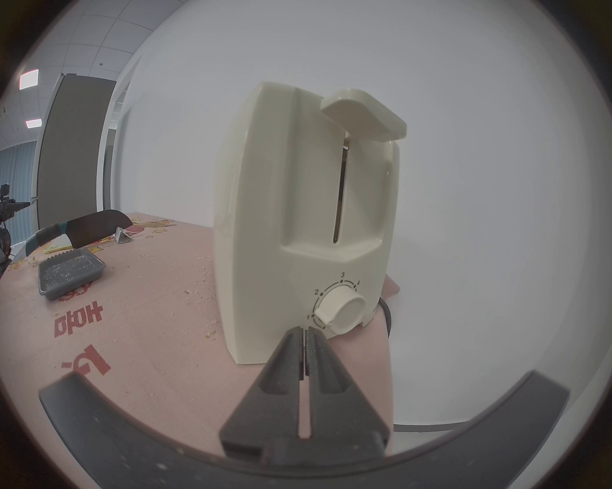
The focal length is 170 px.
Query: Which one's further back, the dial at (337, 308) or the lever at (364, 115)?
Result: The dial
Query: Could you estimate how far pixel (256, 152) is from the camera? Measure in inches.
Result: 2.4 inches
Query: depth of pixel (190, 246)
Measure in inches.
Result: 11.2 inches
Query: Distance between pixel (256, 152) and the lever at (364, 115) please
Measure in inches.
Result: 2.0 inches
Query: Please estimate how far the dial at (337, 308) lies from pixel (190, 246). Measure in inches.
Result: 12.5 inches
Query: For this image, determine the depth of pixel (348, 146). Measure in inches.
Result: 3.2 inches
